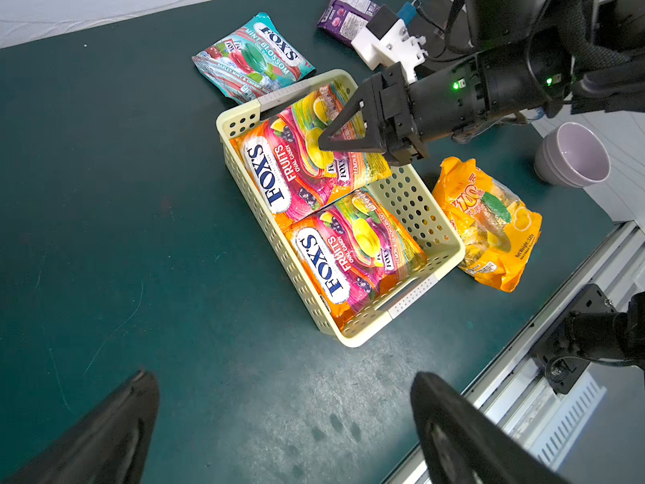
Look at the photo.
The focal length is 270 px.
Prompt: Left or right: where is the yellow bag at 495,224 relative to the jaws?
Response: right

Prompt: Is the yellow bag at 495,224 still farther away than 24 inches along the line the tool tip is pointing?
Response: nope

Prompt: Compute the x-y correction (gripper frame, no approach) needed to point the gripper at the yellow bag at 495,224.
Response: right 12.3 inches / down 3.2 inches

